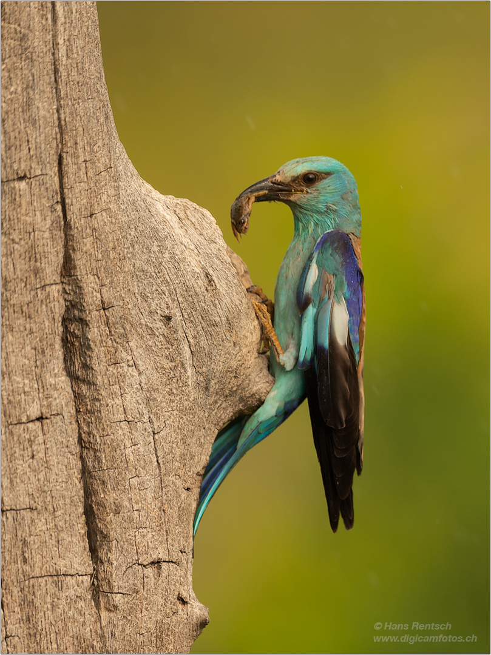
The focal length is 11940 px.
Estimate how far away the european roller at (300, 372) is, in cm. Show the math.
Edges: (234, 200), (194, 536)
Actual size ≈ 22.5 cm
Size in pixels = √((234 − 194)² + (536 − 200)²) = 338 px
Distance from the camera = focal length × actual size / size in pixels = 11940 × 22.5 / 338 = 794.8 cm
